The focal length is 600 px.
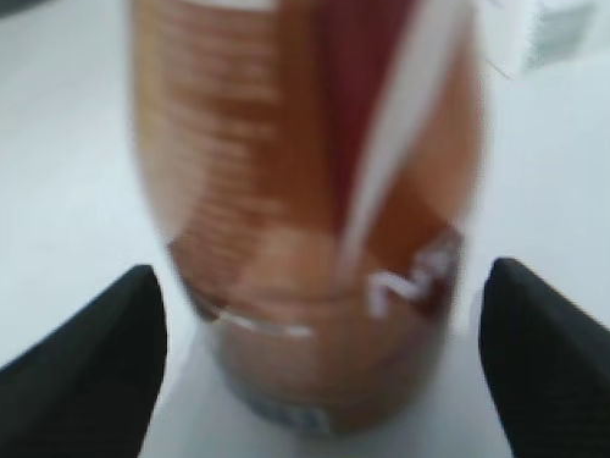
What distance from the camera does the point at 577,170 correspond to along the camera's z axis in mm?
167

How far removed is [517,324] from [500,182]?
2.83 inches

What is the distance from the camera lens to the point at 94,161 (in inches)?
7.21

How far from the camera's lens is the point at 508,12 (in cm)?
17.1

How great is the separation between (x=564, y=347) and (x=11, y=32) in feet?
0.76

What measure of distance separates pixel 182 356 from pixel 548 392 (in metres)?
0.08

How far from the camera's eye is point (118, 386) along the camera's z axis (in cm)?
10.1

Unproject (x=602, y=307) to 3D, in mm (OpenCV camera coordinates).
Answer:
(68, 18, 137)

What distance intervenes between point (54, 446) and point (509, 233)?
114 mm

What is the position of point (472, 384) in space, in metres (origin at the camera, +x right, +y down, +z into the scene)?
(0.036, 0.033, 0.130)

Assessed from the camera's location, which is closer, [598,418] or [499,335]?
[598,418]

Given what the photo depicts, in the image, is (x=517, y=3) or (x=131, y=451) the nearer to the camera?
(x=131, y=451)

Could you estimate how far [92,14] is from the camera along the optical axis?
0.24 meters

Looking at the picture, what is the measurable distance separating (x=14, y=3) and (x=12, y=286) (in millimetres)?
127

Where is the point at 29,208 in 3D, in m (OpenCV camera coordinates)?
(-0.077, -0.006, 0.173)

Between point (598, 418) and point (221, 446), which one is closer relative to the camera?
point (598, 418)

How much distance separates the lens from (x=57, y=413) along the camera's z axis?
0.265ft

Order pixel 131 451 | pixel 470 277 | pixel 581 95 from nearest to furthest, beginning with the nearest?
pixel 131 451 → pixel 470 277 → pixel 581 95

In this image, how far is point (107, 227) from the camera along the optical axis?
165mm

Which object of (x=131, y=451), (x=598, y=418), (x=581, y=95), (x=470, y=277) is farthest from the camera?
(x=581, y=95)

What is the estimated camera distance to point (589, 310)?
137mm

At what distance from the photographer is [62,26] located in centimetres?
23.4
